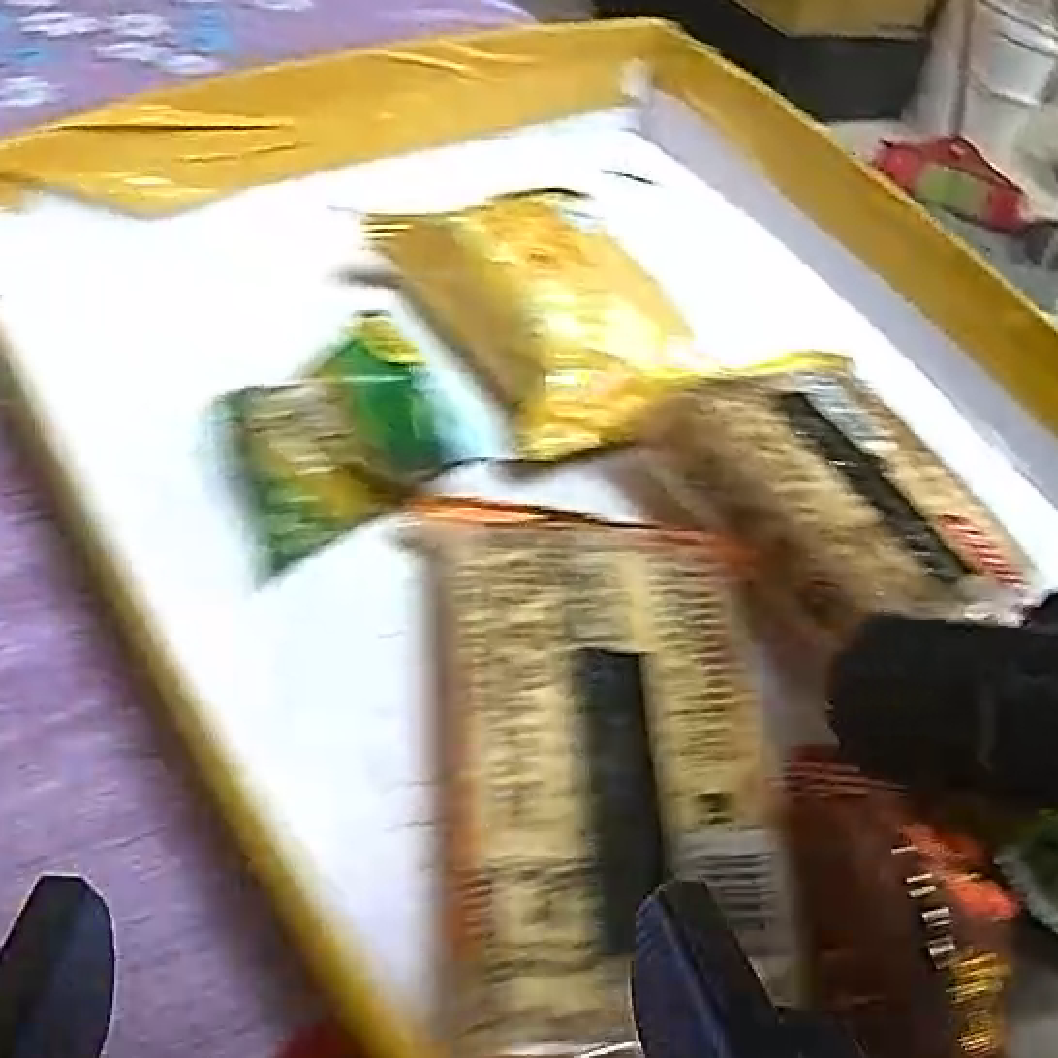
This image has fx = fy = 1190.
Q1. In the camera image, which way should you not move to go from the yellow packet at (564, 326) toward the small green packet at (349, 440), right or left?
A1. right

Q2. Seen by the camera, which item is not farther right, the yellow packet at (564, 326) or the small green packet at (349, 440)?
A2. the small green packet

